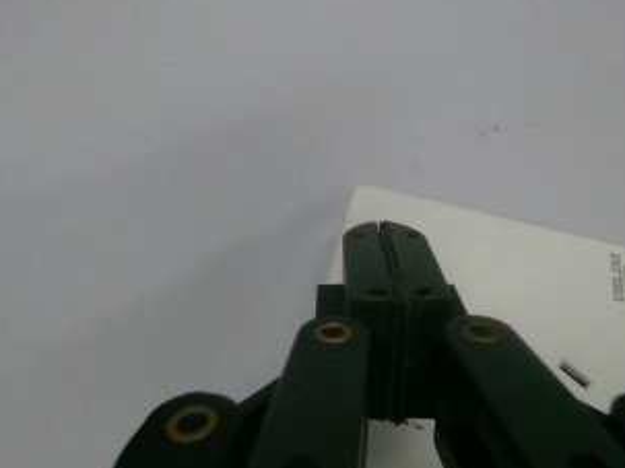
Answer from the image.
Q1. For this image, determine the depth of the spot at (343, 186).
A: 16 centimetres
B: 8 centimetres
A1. A

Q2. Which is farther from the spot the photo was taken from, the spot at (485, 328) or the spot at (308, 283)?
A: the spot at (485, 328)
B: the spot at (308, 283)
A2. B

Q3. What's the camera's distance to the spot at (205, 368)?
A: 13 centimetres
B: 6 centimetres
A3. A

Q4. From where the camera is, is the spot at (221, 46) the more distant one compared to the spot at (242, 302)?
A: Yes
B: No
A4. A

